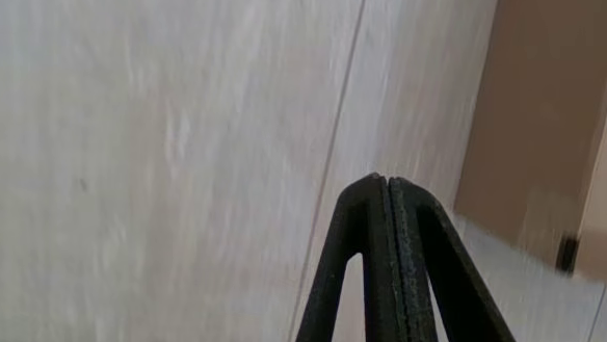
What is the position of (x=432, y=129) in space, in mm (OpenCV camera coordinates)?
(75, -23, 390)

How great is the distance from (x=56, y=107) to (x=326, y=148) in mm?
145

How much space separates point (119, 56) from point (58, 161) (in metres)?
0.064

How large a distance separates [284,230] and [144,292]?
3.40 inches

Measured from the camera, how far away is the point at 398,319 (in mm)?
87

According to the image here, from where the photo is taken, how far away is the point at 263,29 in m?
0.366

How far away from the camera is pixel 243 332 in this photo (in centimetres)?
39.2

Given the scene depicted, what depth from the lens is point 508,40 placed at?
362mm

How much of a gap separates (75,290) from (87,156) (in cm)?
7.6

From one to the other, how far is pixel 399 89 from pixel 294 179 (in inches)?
3.06

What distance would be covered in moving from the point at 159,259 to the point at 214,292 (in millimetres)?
37

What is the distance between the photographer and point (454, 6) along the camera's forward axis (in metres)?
0.380

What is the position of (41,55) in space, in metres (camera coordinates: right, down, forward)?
(-0.133, -0.058, 0.351)

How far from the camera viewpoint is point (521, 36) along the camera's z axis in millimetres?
350

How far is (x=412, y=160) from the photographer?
391 millimetres

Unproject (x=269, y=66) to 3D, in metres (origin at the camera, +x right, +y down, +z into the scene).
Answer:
(-0.018, -0.056, 0.370)

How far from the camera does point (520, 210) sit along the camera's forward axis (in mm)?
324

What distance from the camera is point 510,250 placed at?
412 millimetres
